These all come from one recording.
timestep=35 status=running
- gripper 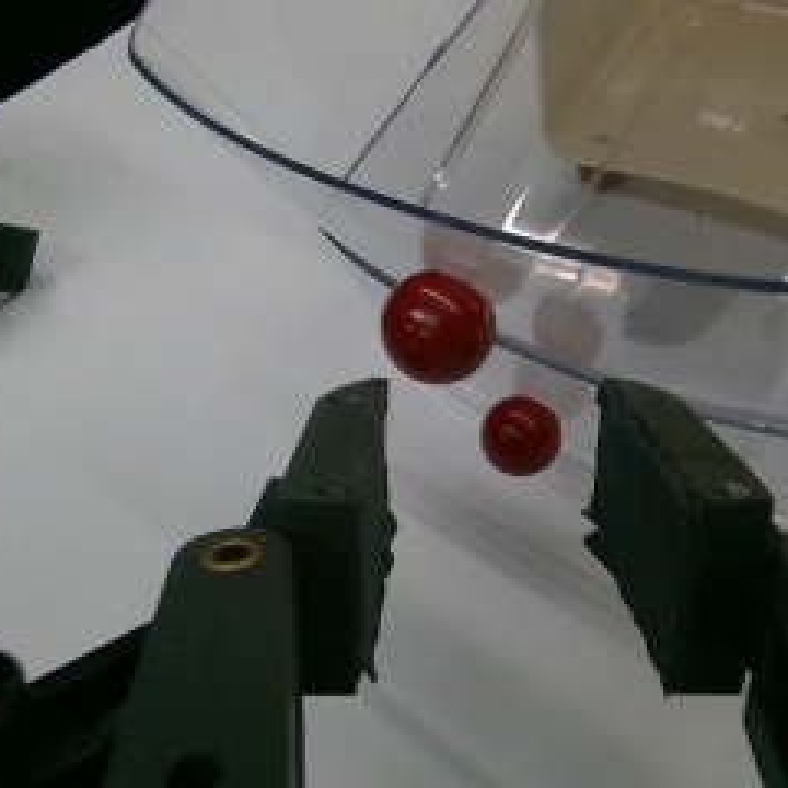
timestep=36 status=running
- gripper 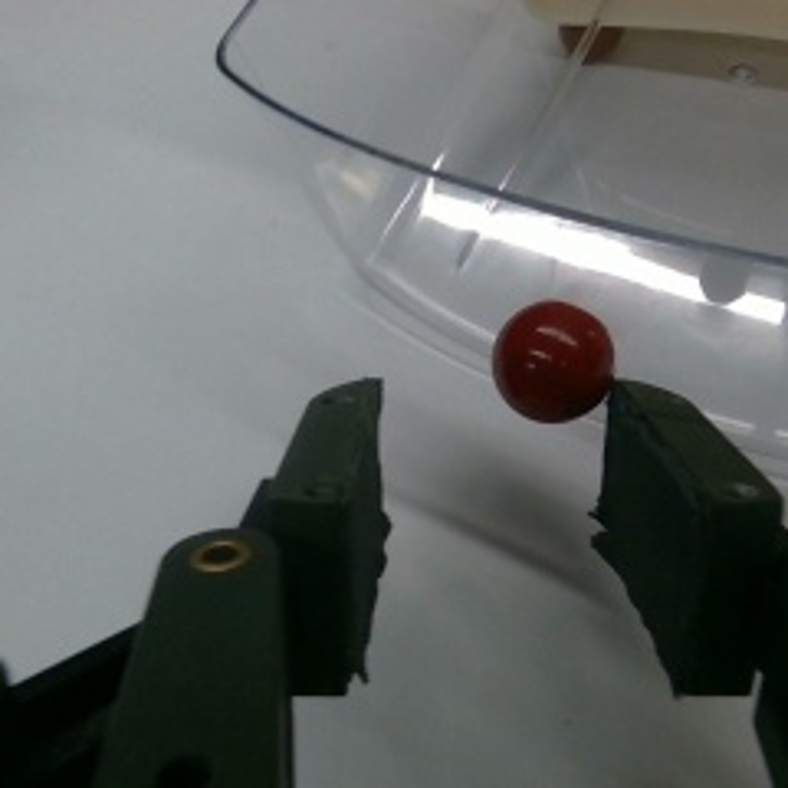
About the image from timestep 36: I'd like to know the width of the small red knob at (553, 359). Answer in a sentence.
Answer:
To grasp the small red knob at (553, 359), the gripper must open about 1.7 centimeters.
